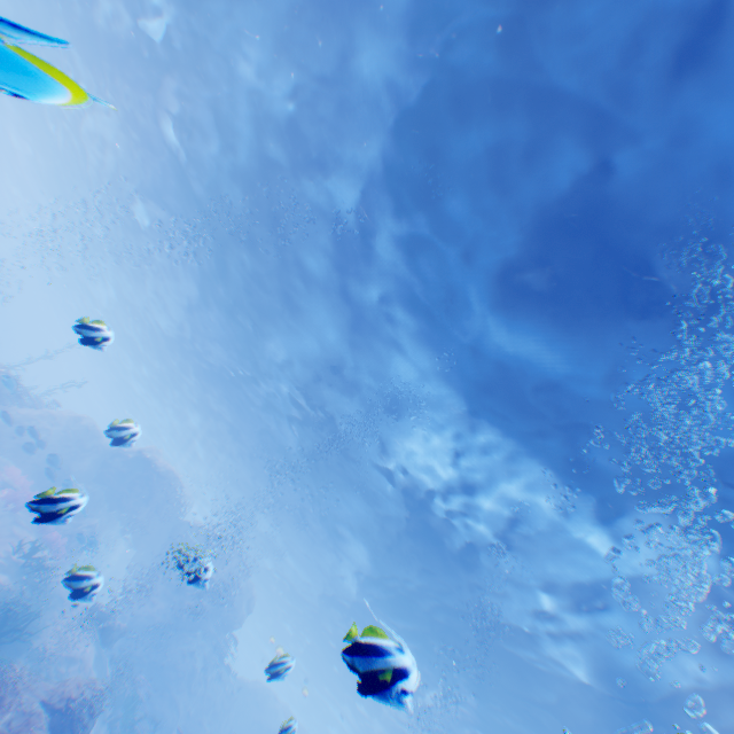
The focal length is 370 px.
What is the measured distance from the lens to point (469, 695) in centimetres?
1838

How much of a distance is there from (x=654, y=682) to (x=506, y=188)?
48.3ft

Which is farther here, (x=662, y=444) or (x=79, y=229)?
(x=79, y=229)

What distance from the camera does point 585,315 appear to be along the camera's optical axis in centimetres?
834

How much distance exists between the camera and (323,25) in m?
9.80

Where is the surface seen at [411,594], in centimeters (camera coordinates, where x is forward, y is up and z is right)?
(1834, -1138, 221)

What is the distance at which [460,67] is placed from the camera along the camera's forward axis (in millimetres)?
8070

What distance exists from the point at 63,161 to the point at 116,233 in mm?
7871

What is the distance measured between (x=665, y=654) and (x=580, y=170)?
13021 millimetres

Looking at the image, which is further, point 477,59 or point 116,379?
point 116,379

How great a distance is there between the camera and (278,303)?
16.2 metres

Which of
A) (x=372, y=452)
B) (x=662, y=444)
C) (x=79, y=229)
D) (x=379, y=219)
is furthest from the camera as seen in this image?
(x=79, y=229)

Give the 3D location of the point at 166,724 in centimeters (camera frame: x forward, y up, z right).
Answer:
(1742, -1696, -950)

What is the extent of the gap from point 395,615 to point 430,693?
5.57 m

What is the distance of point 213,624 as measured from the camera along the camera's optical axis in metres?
23.5

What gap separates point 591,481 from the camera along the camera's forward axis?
977 centimetres

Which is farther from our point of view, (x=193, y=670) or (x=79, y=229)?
(x=79, y=229)

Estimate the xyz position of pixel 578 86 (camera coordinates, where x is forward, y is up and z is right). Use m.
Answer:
(6.92, 5.29, 3.99)

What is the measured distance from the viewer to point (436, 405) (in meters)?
12.4

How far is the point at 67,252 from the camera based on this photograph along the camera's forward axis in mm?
37562

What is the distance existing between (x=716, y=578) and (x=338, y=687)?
36124 millimetres

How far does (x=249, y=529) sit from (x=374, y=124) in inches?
1289

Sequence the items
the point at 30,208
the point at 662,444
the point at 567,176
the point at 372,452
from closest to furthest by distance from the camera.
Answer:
the point at 567,176 < the point at 662,444 < the point at 372,452 < the point at 30,208
